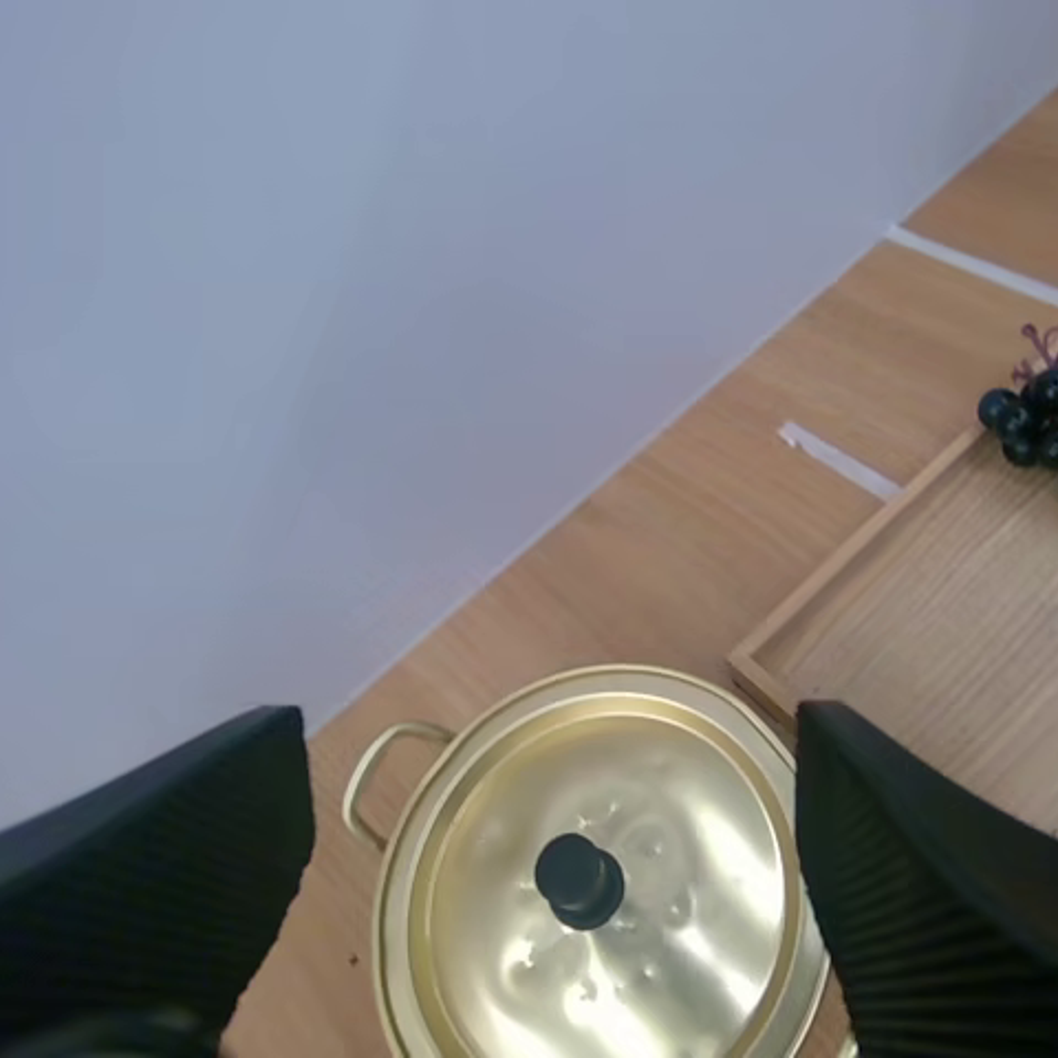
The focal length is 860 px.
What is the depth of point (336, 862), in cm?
41.5
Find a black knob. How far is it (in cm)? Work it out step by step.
Location: (578, 880)
Edges: (545, 847), (612, 914)
Size in the image = sqrt((612 - 545)**2 + (914 - 847)**2) = 95 px
Physical size ~ 3.2 cm
Depth = focal length * physical size / size in the image = 860 * 3.2 / 95 = 29.0 cm
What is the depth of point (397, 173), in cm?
32.9
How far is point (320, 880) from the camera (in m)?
0.412
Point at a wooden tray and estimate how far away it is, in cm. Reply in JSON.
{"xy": [1050, 666], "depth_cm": 36.8}
